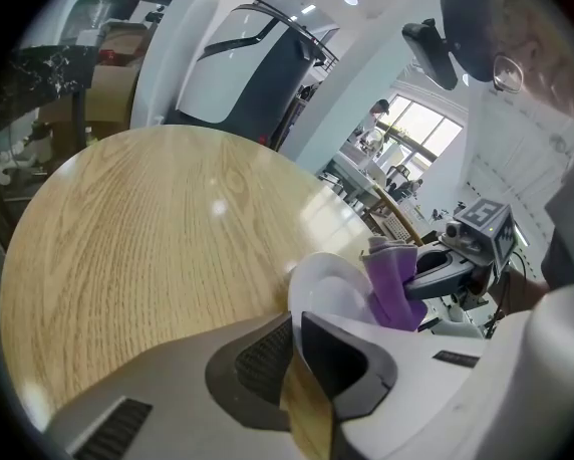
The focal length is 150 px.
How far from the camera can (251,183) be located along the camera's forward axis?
9.08 inches

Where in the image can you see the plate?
(324, 283)

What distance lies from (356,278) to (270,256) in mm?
107

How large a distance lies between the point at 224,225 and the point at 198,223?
25mm

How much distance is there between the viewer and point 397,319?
0.139m

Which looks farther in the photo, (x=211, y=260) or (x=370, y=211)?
(x=370, y=211)

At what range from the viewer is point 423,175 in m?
3.970

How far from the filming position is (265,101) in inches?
32.16

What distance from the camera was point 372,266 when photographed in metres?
0.153

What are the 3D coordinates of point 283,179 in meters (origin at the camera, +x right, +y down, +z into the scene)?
(-0.008, -0.106, 0.310)

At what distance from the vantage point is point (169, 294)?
83 mm

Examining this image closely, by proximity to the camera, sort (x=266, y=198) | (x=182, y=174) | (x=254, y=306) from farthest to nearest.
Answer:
(x=266, y=198)
(x=182, y=174)
(x=254, y=306)

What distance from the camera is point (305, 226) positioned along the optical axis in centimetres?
22.6

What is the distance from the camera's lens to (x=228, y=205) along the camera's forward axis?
17.0 centimetres

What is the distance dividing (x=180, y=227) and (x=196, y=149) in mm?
168

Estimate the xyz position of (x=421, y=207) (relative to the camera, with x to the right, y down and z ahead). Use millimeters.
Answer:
(4533, -813, 4013)

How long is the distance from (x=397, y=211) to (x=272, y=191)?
1.976 ft

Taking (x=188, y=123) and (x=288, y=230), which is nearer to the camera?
(x=288, y=230)
